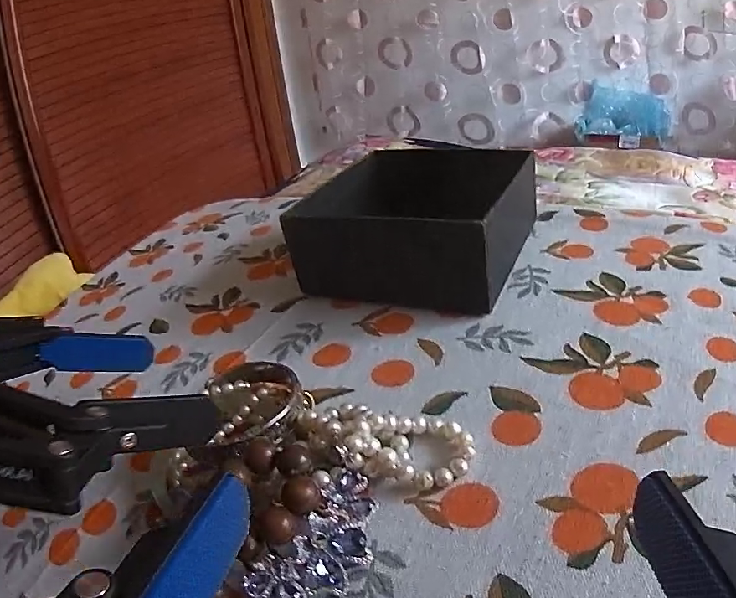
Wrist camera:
> Check whether the distance from the camera to the spot at pixel (344, 39) exceeds 300 cm. Return a boolean.
False
> How far do you reckon the spot at pixel (344, 39) is from the spot at pixel (100, 1)? Answer in a sentence.
It's about 144 cm.
> From where the camera stands, is the spot at pixel (609, 43) or the spot at pixel (67, 356) closer? Tell me briefly.
The spot at pixel (67, 356), it seems.
> Tell me the distance between the spot at pixel (535, 15) and the spot at pixel (609, 43). Tell me briefly.
Around 31 cm, point to point.
> What's the distance from my viewpoint to the spot at pixel (100, 1)? Tell me briefly.
86 cm, roughly.
